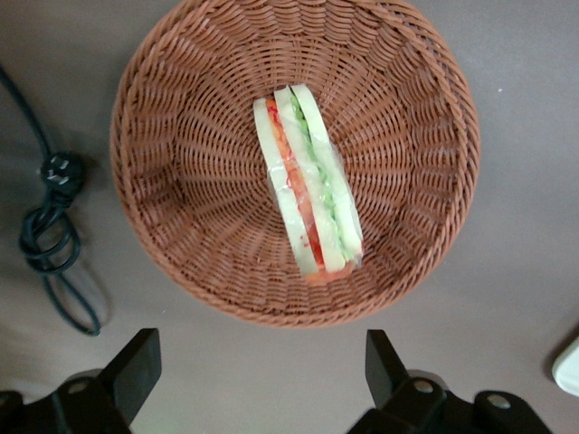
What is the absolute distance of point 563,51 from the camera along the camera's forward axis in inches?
11.03

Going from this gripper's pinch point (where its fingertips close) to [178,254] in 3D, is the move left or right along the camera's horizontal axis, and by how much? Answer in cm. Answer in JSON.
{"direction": "left", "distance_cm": 9.4}

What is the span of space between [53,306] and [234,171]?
0.963ft

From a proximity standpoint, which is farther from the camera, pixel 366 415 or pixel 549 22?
pixel 549 22

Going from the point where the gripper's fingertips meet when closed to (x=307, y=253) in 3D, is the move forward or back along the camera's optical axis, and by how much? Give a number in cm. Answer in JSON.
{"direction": "forward", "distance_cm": 6.8}

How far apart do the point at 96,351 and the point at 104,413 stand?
0.426 m

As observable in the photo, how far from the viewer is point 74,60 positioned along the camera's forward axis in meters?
0.306

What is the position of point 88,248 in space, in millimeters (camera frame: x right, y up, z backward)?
(-224, -29, -383)

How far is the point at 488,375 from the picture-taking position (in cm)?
41.9

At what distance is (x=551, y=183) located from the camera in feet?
1.057

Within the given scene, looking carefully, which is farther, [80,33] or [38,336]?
[38,336]

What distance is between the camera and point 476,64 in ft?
0.943

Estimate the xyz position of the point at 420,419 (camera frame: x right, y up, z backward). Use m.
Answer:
(0.033, -0.051, -0.089)

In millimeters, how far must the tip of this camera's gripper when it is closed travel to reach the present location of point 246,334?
270

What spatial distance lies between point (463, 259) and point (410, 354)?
13.7cm

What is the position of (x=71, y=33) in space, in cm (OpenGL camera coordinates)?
(-18.7, 16.1, -29.7)

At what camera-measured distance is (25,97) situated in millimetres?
322

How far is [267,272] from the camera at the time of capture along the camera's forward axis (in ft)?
1.189

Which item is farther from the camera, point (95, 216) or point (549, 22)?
point (95, 216)

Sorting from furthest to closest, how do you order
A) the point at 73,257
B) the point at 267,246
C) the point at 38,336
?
the point at 38,336, the point at 73,257, the point at 267,246

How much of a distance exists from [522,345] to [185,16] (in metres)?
0.469

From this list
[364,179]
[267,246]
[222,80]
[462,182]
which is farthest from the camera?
[267,246]

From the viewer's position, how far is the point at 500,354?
0.406m

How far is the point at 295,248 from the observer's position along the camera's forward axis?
9.17 inches

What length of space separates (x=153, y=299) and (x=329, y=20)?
33.9cm

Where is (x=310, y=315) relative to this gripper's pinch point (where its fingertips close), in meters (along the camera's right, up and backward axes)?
(0.030, -0.036, -0.169)

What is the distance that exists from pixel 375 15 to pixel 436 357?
0.367 metres
